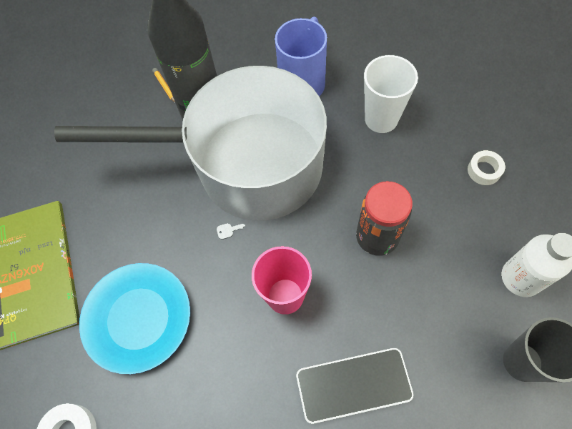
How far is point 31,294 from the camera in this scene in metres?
0.72

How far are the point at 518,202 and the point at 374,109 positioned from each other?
0.26 metres

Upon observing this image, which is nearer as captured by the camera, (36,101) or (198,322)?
(198,322)

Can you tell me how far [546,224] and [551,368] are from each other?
0.703 feet

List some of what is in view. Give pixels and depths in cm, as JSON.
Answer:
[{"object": "cup", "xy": [543, 352], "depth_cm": 65.7}, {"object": "plate", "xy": [134, 318], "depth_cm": 71.3}]

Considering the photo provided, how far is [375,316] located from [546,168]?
1.174 ft

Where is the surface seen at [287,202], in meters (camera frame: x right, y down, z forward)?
(0.003, -0.017, 0.732)

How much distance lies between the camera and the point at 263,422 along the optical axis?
25.79 inches

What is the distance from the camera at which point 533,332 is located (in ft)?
2.07

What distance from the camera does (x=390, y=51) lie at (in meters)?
0.89

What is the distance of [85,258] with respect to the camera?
0.76 meters

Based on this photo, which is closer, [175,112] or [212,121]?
[212,121]

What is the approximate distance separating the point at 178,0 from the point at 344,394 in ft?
1.78

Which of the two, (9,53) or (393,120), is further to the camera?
(9,53)

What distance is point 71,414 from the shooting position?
65.1 cm

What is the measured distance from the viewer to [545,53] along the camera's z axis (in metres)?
0.87

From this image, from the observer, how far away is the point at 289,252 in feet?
2.12

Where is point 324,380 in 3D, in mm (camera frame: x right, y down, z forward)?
(51, 216, 664)
